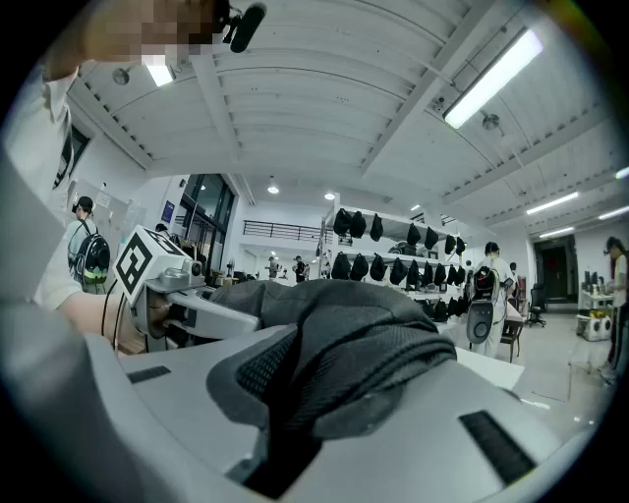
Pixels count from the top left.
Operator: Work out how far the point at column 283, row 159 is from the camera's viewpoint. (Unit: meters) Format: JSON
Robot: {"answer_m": 2.04}
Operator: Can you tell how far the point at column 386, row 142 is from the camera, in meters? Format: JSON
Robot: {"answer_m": 1.39}
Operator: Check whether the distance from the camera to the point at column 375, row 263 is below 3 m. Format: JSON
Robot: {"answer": true}
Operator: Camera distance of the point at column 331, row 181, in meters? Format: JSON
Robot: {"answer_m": 2.31}
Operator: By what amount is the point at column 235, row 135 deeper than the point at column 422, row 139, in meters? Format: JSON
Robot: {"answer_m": 0.21}
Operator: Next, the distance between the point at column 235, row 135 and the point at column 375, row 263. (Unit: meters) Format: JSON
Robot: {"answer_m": 2.39}
